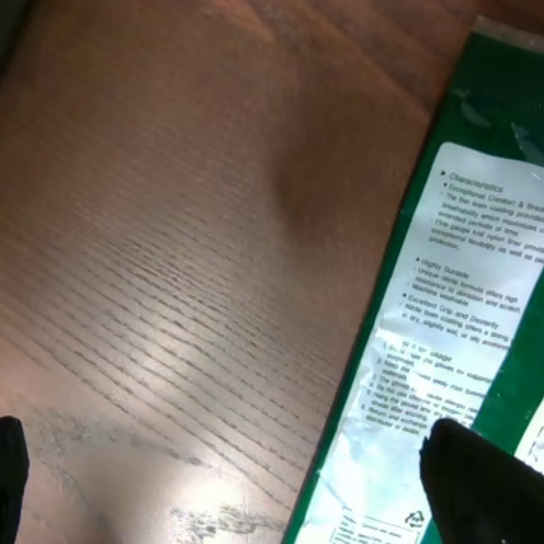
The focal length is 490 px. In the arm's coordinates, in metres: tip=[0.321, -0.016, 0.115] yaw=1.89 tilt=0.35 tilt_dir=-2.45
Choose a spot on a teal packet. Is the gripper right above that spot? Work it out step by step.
Teal packet: pixel (529, 334)
Where the gripper would land: (254, 311)
Gap right in the picture ≈ 0.107 m
Gap up in the picture ≈ -0.002 m
Picture right, in the arm's axes = (cos(yaw), sin(yaw)) = (cos(1.89), sin(1.89)) = (-0.314, 0.949)
Picture up, in the arm's axes = (-sin(yaw), cos(yaw)) = (-0.949, -0.314)
Move = gap right × picture right + gap up × picture up = 0.107 × (-0.314, 0.949) + (-0.002) × (-0.949, -0.314) = (-0.032, 0.102) m
Target = tip + move = (0.321, -0.016) + (-0.032, 0.102) = (0.289, 0.086) m
Distance to move = √((-0.032)² + 0.102²) = 0.107 m
Lined up (within 0.02 m)? 0.107 ≥ 0.02, so no
